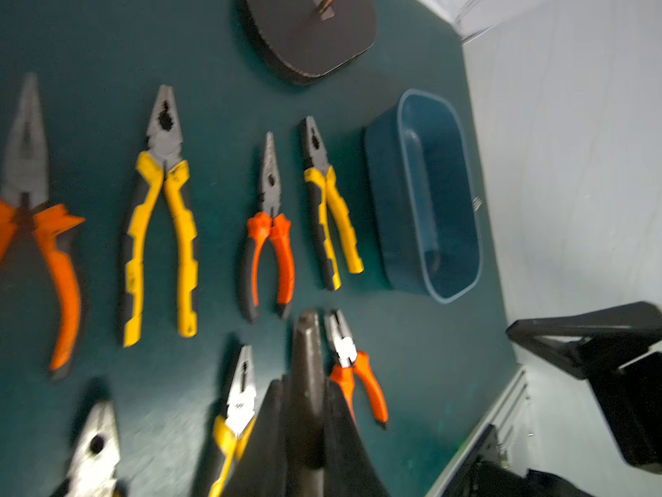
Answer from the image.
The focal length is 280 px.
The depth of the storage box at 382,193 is 35.0 cm.
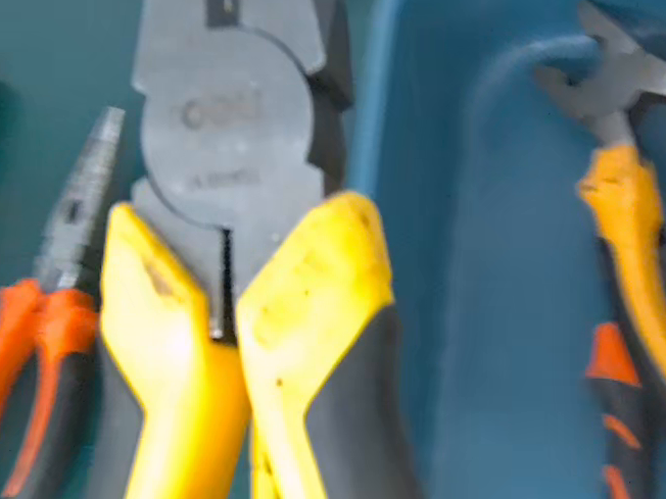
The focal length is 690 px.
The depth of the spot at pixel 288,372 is 7.4 cm.
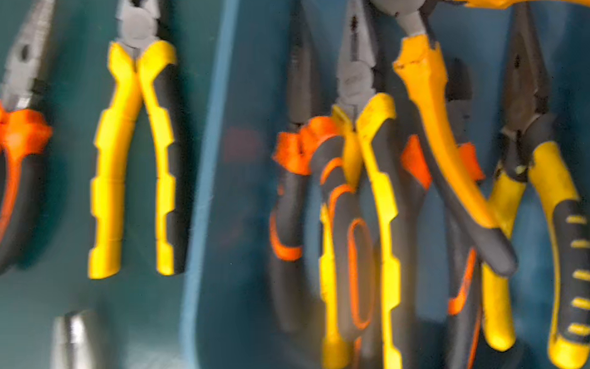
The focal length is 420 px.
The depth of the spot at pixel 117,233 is 24.8 cm.
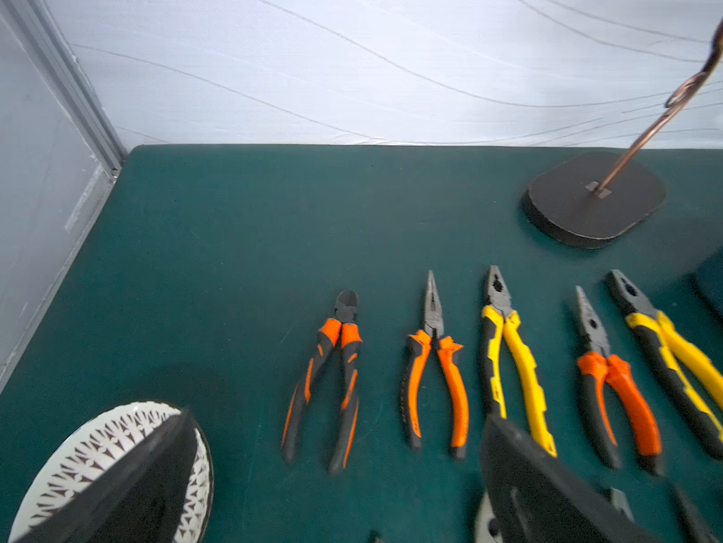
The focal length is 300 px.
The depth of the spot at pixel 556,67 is 44.8 cm.
